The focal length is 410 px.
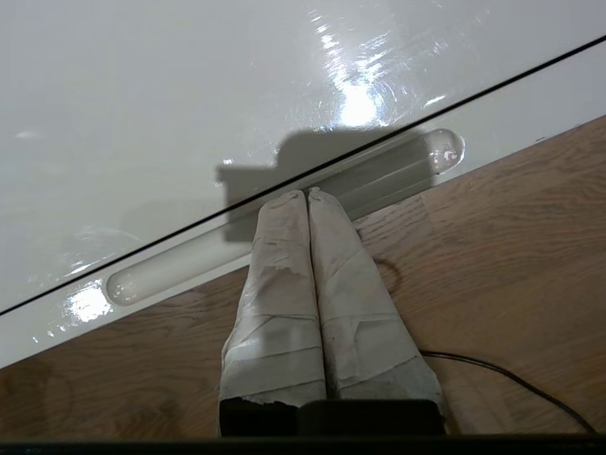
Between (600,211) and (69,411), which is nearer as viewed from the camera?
(600,211)

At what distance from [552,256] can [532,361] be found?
0.19 meters

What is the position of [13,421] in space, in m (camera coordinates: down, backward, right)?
(0.432, -0.857, -0.646)

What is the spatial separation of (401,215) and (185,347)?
1.573 feet

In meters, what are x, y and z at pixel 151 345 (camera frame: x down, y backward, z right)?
(0.237, -0.793, -0.303)

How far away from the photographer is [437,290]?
72.9cm

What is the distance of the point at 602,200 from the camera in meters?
0.69

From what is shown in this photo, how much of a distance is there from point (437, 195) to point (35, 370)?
2.897 feet

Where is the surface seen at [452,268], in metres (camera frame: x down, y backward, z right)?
(0.071, -0.721, 0.254)

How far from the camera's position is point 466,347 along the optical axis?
0.74 meters

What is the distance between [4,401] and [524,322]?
3.517 ft

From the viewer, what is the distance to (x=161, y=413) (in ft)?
2.67

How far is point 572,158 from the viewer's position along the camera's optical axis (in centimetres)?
68.0

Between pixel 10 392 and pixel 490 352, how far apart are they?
98.6cm

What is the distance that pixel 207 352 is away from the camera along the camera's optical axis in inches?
30.89

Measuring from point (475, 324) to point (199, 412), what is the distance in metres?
0.55

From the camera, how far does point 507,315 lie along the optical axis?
727 millimetres

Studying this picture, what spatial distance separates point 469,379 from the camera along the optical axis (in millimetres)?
750

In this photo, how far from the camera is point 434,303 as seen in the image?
28.85 inches
